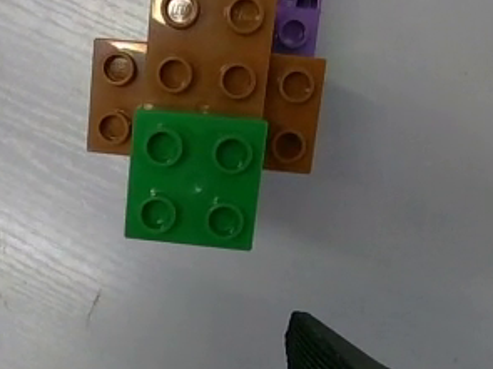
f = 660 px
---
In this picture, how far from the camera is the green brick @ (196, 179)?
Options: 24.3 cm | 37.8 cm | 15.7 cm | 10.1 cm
15.7 cm
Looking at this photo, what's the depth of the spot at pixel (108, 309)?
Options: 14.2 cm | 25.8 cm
25.8 cm
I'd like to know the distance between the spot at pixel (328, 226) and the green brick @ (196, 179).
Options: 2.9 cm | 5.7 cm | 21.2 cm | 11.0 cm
11.0 cm
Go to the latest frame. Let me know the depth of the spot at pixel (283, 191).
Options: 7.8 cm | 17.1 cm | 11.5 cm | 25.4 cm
25.4 cm
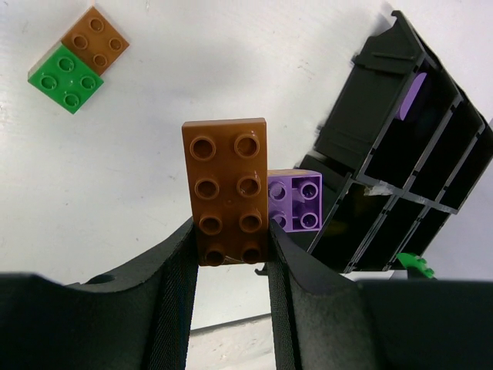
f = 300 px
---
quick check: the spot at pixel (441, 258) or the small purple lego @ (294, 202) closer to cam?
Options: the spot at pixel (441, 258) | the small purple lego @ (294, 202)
the small purple lego @ (294, 202)
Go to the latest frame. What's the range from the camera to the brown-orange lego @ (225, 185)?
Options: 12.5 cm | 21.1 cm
12.5 cm
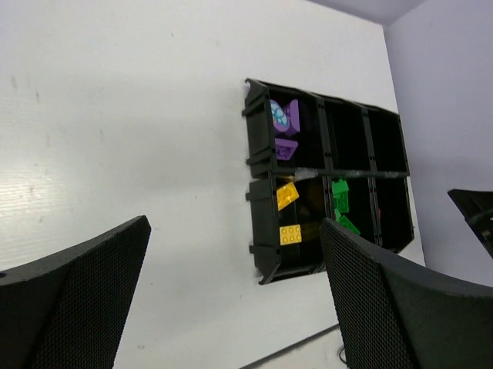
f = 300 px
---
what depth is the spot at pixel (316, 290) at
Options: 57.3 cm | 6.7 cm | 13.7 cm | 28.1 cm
57.3 cm
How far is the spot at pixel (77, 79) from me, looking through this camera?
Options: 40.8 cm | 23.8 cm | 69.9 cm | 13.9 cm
40.8 cm
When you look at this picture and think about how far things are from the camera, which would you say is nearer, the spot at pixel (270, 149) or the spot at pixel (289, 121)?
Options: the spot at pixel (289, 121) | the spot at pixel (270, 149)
the spot at pixel (270, 149)
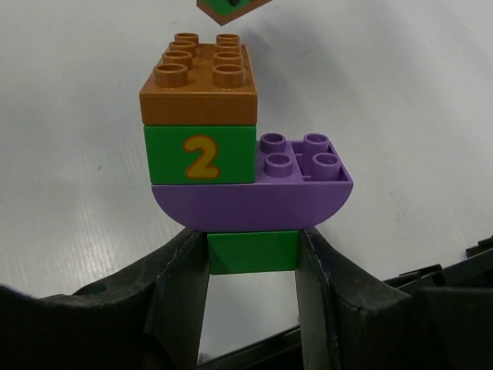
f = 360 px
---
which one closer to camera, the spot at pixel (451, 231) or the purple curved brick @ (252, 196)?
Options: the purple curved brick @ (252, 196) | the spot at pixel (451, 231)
the purple curved brick @ (252, 196)
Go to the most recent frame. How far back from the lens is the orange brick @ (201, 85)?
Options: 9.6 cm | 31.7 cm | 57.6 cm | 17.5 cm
9.6 cm
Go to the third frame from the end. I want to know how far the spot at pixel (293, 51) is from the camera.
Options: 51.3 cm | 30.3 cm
30.3 cm
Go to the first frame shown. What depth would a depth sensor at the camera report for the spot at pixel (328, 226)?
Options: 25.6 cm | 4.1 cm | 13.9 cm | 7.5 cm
25.6 cm
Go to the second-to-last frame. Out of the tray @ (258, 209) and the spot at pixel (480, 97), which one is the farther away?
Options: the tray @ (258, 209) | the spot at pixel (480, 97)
the spot at pixel (480, 97)
